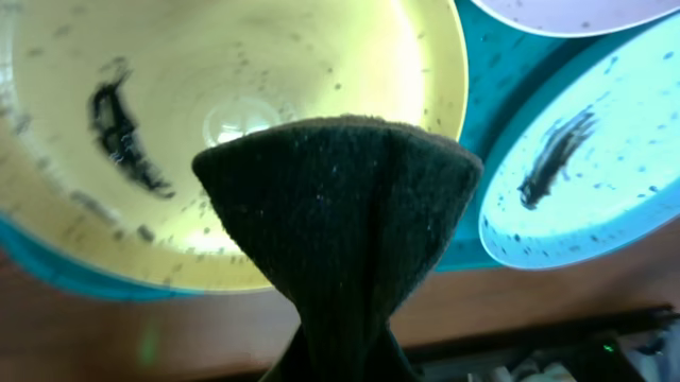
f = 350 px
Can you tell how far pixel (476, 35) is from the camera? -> 0.15 meters
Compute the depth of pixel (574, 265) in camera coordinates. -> 0.32 meters
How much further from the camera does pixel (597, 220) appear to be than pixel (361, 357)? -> 0.20 meters
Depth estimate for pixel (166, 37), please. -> 0.12 meters
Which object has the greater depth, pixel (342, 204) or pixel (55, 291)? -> pixel (55, 291)
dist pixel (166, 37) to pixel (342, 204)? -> 0.10 meters
